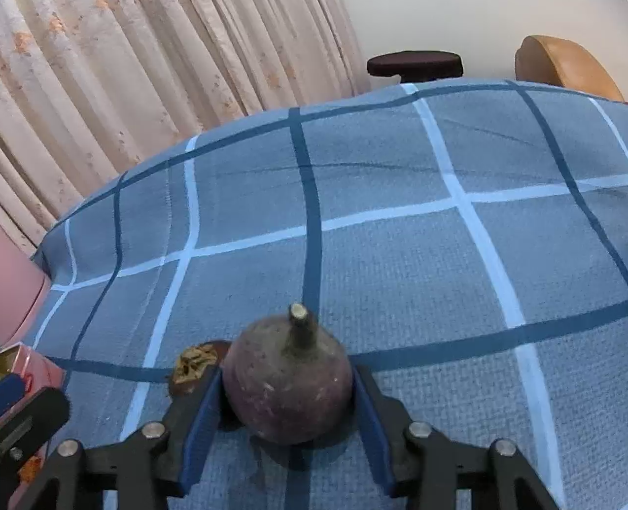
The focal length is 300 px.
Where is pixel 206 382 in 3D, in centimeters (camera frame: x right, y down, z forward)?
(-3.9, 4.5, 9.7)

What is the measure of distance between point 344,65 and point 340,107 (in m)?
2.039

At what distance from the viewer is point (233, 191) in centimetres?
24.3

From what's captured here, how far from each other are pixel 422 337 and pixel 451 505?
9.0 centimetres

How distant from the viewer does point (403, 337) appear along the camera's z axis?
133mm

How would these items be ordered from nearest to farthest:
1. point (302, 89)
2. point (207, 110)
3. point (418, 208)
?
point (418, 208) → point (207, 110) → point (302, 89)

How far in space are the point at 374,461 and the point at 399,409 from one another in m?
0.019

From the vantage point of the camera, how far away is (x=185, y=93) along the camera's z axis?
1.050m

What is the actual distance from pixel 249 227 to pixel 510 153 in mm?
214

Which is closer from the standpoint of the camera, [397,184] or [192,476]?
[192,476]

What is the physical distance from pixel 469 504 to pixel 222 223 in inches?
9.58

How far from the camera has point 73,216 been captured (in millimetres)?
296

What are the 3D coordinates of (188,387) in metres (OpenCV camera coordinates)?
(-0.056, 0.058, 0.117)

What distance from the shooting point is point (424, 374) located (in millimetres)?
117

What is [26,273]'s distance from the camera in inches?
10.62

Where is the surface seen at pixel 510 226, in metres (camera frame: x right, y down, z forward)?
(0.123, -0.022, 0.160)

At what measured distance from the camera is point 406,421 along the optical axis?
0.079m

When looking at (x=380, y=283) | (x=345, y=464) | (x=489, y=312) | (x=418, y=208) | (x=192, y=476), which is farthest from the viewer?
(x=418, y=208)

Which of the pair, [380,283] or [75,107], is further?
[75,107]

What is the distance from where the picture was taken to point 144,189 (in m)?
0.269

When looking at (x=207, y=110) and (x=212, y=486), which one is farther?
(x=207, y=110)

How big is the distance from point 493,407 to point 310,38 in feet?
6.778

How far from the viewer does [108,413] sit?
139 mm
